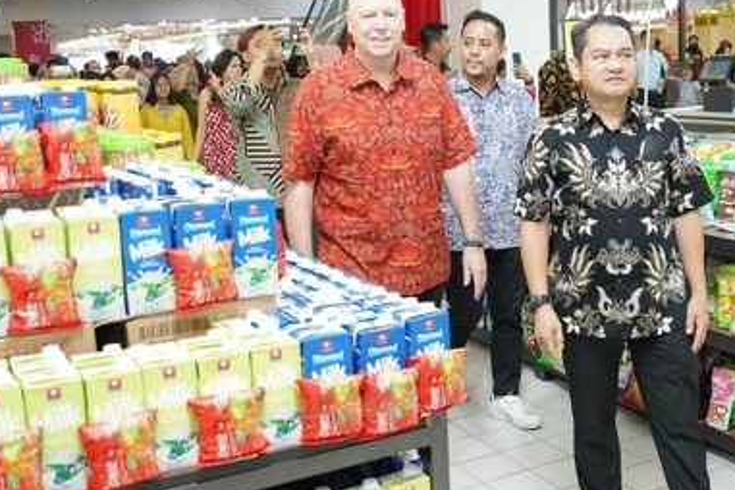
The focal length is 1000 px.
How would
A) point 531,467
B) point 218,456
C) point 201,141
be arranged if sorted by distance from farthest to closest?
point 201,141, point 531,467, point 218,456

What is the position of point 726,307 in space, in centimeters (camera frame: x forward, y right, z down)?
(395, 145, 25)

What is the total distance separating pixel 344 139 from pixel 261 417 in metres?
1.41

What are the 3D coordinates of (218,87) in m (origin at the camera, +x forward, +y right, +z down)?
(5.62, -0.82, -0.87)

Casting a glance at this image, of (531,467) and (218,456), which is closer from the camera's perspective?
(218,456)

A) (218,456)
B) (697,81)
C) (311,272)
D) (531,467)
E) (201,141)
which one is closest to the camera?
(218,456)

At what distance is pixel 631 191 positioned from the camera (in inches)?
118

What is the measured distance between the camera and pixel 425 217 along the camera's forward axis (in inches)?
140

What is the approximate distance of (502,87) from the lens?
4.60 meters

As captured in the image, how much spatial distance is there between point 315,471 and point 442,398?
33 centimetres

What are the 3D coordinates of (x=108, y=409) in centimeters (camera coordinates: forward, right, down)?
(208, -52, 34)

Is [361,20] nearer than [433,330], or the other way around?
[433,330]

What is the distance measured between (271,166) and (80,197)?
2.68 metres

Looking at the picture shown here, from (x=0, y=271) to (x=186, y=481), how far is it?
1.99 feet

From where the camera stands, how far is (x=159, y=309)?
93.3 inches

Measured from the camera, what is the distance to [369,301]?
8.32 ft

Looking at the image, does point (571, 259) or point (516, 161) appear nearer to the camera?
point (571, 259)

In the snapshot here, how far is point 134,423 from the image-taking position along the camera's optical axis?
205 centimetres

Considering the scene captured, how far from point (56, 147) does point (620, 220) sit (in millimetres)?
1619

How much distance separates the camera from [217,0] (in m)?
19.5

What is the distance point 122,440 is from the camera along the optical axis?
204 cm

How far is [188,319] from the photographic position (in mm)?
2430

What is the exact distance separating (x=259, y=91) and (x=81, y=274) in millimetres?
3078
